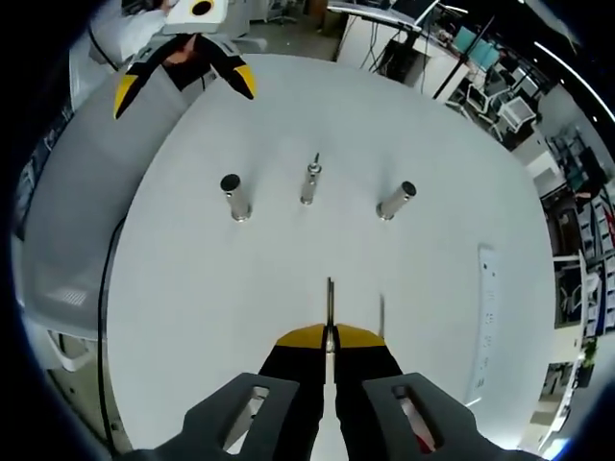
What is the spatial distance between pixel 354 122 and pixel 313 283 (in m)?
0.271

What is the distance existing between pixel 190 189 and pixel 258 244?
4.78 inches

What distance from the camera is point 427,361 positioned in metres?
0.206

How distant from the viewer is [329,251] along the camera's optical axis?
23.0 cm

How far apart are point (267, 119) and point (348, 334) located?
31.3cm

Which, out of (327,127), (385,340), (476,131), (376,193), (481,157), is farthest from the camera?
(476,131)

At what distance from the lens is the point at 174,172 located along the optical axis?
0.223 metres

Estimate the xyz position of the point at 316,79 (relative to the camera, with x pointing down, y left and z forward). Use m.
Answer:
(-0.333, 0.009, 0.341)

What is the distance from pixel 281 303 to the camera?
20.2cm

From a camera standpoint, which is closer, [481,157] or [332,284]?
[332,284]

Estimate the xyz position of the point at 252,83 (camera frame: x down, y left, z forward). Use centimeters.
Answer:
(-17.1, 7.7, 17.2)

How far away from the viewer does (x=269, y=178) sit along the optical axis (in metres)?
0.245

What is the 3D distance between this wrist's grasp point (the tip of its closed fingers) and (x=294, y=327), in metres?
0.086

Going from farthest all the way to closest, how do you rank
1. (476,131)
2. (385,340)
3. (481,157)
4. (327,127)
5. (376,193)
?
(476,131) > (481,157) > (327,127) > (376,193) > (385,340)

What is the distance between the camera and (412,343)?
211 mm

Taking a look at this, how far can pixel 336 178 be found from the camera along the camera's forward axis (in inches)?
10.35

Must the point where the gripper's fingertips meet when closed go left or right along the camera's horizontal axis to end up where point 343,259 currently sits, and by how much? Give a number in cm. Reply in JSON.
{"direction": "right", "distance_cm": 2.2}

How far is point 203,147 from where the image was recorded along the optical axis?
243mm

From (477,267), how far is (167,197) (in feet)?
1.582

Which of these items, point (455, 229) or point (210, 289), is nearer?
point (210, 289)

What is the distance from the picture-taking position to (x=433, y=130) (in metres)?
0.359

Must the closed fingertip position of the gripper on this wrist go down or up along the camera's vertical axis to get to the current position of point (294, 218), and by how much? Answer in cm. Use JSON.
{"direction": "up", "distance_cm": 8.1}

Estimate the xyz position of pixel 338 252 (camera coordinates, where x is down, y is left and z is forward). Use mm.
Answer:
(19, -20, 232)

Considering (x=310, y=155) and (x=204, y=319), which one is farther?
(x=310, y=155)

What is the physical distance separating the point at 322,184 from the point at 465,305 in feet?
0.920

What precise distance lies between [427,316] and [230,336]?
23.9 cm

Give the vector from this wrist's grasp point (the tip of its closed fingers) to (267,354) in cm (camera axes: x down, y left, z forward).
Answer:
(6.4, 6.0, 5.6)
